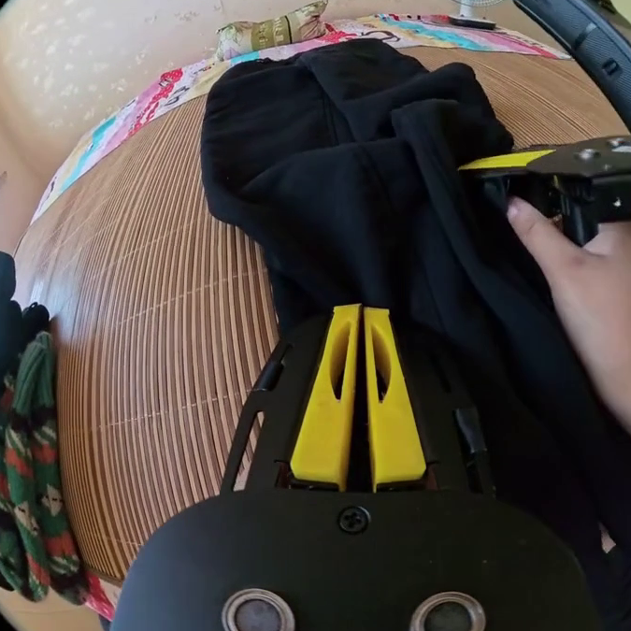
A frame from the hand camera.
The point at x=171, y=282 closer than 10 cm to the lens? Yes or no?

No

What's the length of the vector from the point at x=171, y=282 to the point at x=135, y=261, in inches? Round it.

4 in

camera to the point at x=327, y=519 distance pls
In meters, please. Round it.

0.05 m

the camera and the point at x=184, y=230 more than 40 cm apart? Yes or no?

No

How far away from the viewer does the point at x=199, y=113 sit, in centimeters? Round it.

46 cm

